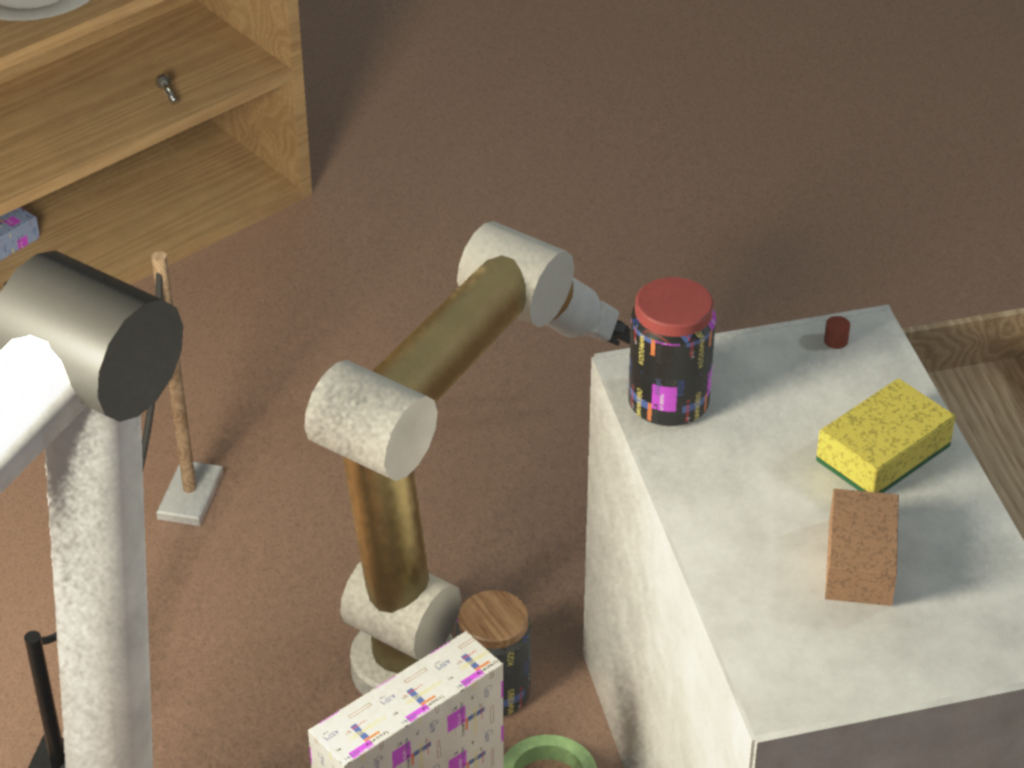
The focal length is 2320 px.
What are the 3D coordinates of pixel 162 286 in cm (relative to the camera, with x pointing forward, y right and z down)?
(256.9, -38.7, -10.8)

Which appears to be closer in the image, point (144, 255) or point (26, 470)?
point (26, 470)

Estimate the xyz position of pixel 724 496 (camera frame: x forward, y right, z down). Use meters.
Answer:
(2.172, 0.199, 0.105)

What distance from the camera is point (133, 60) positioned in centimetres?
311.1

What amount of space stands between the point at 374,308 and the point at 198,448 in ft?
1.11

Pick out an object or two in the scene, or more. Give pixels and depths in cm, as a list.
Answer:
- cylinder (837,332): 231.3 cm
- box (862,547): 206.4 cm

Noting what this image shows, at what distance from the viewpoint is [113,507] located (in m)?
2.00

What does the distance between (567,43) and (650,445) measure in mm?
1428

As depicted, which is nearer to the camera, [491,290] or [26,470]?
[491,290]

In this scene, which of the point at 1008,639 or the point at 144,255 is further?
the point at 144,255

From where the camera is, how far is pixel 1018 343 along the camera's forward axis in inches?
95.77

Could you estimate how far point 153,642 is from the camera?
2632 millimetres

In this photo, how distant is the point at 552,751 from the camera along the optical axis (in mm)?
2497

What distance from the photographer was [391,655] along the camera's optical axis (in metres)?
2.53

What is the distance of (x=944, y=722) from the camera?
2.00 metres

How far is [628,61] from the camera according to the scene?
3.49m

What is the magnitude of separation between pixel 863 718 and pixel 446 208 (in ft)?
4.64

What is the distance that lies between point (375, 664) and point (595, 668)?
0.24 meters
